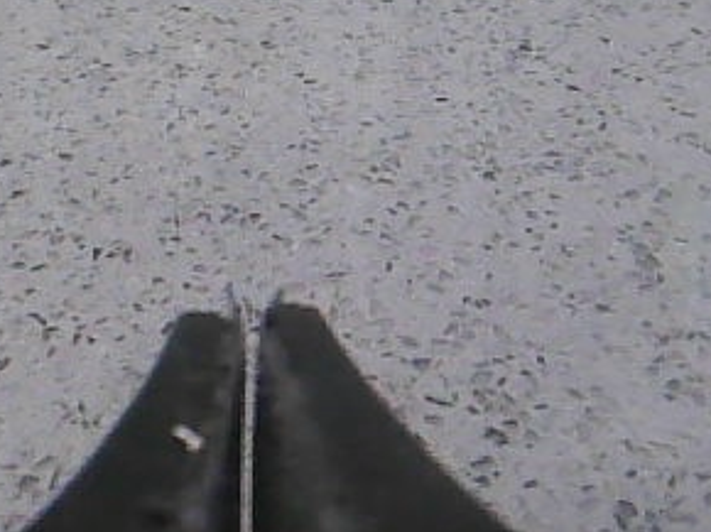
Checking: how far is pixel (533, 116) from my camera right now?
That's 234 mm.
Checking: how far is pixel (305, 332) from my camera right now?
That's 115 mm.
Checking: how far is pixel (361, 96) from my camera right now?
That's 237 mm.
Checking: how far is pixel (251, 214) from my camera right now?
That's 208 mm.
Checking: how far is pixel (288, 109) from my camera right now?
That's 233 mm.
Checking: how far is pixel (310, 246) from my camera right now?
That's 202 mm.
